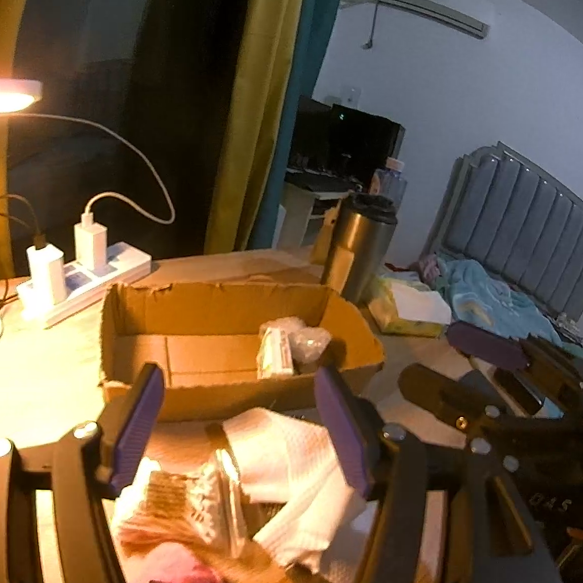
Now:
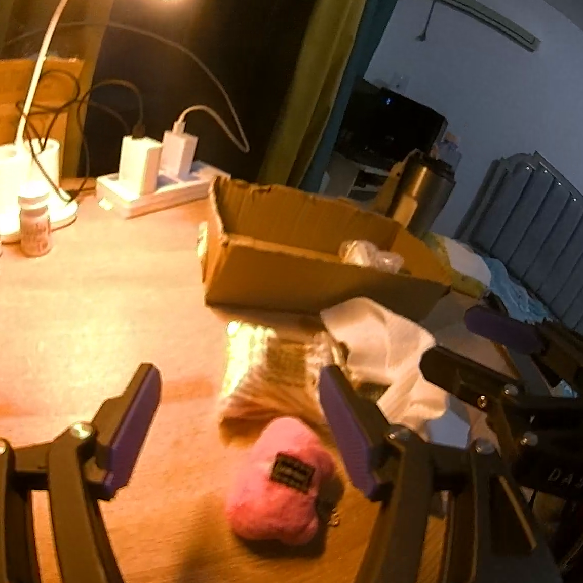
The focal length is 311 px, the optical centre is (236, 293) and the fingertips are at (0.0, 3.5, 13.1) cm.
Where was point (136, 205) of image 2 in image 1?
[51, 315]
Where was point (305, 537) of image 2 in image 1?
out of view
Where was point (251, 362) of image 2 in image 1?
[135, 497]
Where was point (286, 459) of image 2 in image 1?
out of view
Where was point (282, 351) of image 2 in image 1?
[164, 485]
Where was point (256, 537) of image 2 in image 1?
out of view
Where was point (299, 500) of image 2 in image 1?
out of view
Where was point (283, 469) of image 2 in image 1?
out of view
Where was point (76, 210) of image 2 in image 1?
[0, 326]
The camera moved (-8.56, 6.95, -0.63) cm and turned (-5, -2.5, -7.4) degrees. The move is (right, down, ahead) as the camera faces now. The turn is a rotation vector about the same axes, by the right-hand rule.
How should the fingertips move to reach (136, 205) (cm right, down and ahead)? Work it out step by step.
Match in image 1: (51, 315)
Lens distortion: too large to triangulate
Depth by eye ≈ 32.2 cm
Right of the camera ≈ -11.1 cm
Down from the camera ≈ -9.7 cm
From the fingertips = (right, down, depth) − fingertips = (-11.1, -9.7, 32.2) − (0.0, 3.5, 13.1) = (-11.1, -13.2, 19.1) cm
If I closed now, would that point be between the fingertips? no
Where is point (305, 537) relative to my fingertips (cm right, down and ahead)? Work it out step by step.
Match in image 1: out of view, so can't triangulate
Depth by eye ≈ 11.9 cm
Right of the camera ≈ 3.5 cm
Down from the camera ≈ 12.4 cm
From the fingertips = (right, down, depth) − fingertips = (3.5, 12.4, 11.9) − (0.0, 3.5, 13.1) = (3.5, 8.9, -1.2) cm
If I closed now, would that point be between the fingertips? no
